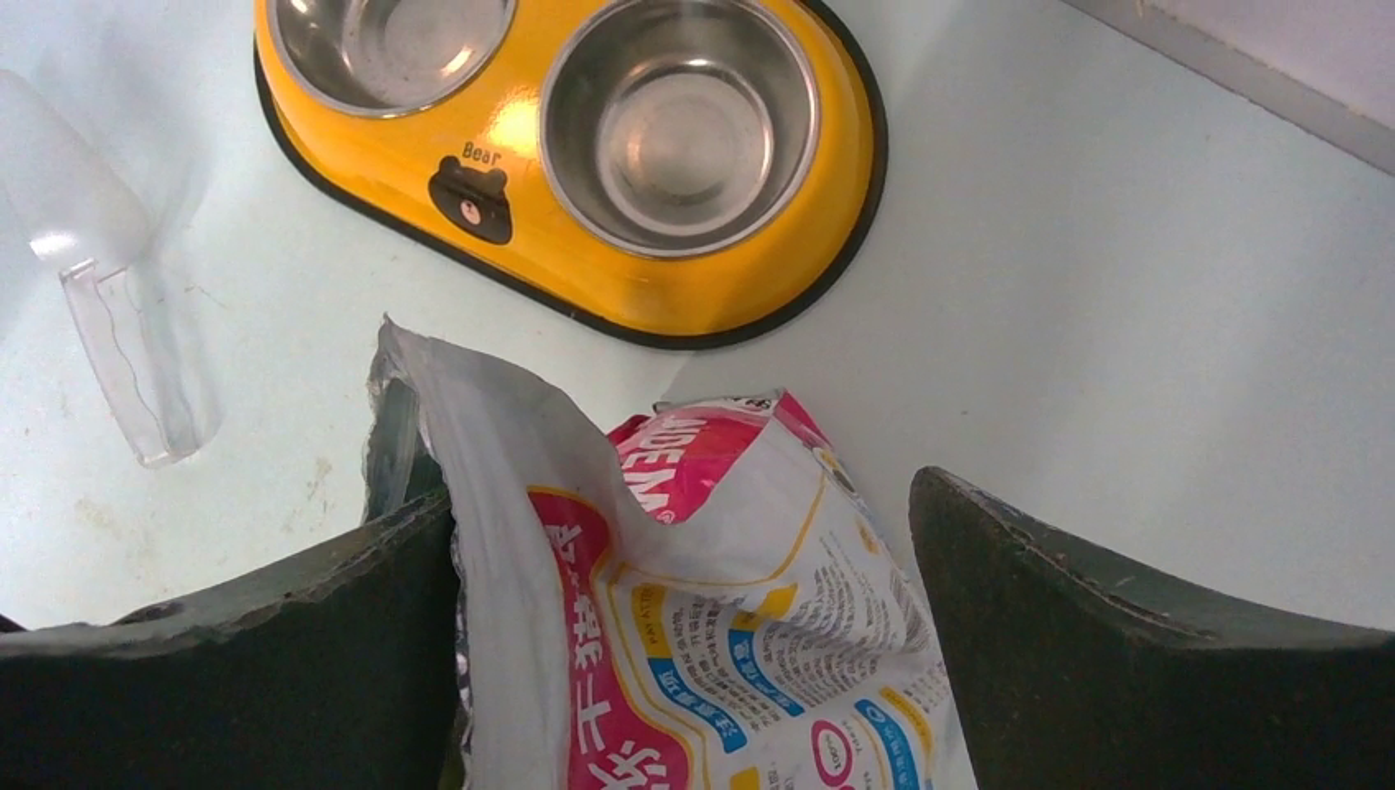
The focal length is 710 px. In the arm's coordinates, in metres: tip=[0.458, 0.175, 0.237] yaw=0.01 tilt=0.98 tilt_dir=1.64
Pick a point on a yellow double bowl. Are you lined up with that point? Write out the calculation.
Yellow double bowl: pixel (704, 300)
Spot straight below the gripper: (751, 468)
Gap right in the picture ≈ -0.021 m
Gap up in the picture ≈ 0.086 m
Picture right, in the arm's axes = (cos(yaw), sin(yaw)) = (cos(0.01), sin(0.01)) = (1.000, 0.010)
Picture up, in the arm's axes = (-sin(yaw), cos(yaw)) = (-0.010, 1.000)
Move = gap right × picture right + gap up × picture up = -0.021 × (1.000, 0.010) + 0.086 × (-0.010, 1.000) = (-0.022, 0.086) m
Goal = tip + move = (0.458, 0.175) + (-0.022, 0.086) = (0.436, 0.261) m
Length of the move = √((-0.022)² + 0.086²) = 0.089 m
Lined up (within 0.02 m)? 0.089 ≥ 0.02, so no
